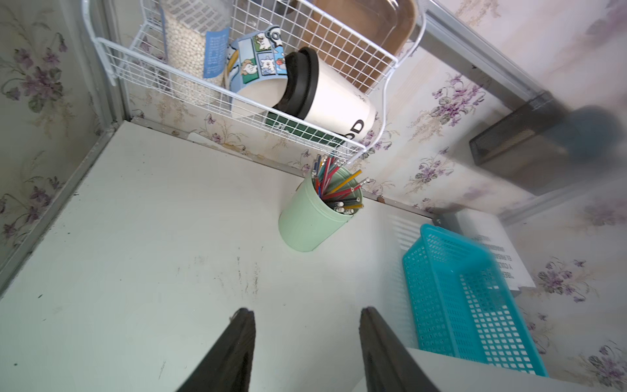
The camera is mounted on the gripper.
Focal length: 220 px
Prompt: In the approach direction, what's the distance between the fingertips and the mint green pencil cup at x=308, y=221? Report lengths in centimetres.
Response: Close to 25.4 centimetres.

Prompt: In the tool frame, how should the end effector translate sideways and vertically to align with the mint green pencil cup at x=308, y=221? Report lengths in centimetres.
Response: Move 0.2 centimetres to the left and 12.2 centimetres down.

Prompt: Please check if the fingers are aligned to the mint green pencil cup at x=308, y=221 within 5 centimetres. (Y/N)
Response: N

